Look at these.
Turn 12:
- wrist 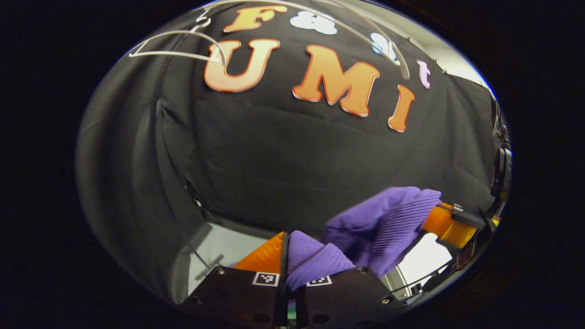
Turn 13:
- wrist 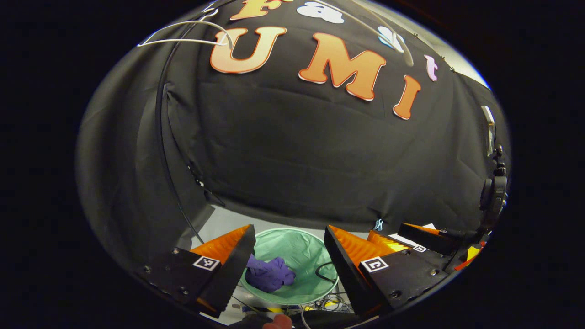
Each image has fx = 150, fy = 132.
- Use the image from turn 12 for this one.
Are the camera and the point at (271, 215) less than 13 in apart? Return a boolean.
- false
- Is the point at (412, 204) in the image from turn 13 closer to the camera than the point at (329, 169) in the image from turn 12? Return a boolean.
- false
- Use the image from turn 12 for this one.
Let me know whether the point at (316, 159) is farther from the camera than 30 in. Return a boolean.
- false
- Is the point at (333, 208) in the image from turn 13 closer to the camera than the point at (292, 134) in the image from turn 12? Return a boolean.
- false
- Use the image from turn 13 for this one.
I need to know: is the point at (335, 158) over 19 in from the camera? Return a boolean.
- true
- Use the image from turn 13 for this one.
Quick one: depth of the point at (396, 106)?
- roughly 20.2 in
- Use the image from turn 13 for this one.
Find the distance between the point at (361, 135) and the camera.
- roughly 24.3 in
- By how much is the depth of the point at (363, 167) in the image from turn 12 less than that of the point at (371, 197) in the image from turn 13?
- 5.3 in
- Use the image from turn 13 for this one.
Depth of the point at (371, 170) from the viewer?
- roughly 27.7 in
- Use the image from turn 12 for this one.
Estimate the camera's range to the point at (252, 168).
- roughly 27.0 in
